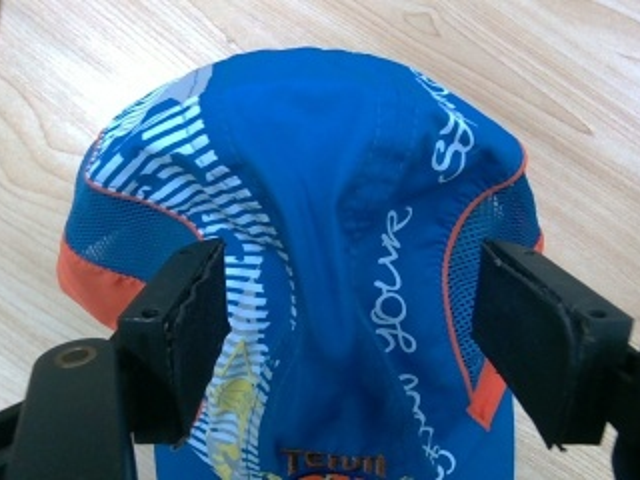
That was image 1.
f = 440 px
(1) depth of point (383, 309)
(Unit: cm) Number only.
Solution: 12.9
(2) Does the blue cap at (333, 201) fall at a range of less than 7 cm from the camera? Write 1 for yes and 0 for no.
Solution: 0
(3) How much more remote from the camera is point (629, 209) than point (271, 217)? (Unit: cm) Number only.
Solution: 10.8
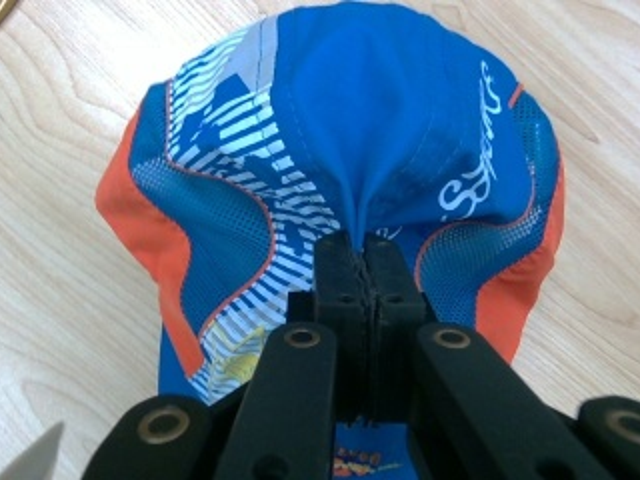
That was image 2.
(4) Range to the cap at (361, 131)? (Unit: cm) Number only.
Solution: 11.2
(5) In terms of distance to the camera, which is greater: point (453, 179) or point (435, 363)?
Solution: point (453, 179)
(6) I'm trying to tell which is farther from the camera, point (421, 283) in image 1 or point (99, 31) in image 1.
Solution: point (99, 31) in image 1
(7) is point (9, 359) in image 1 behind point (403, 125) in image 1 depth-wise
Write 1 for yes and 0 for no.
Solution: 1
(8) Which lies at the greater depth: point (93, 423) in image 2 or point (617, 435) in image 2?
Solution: point (93, 423) in image 2
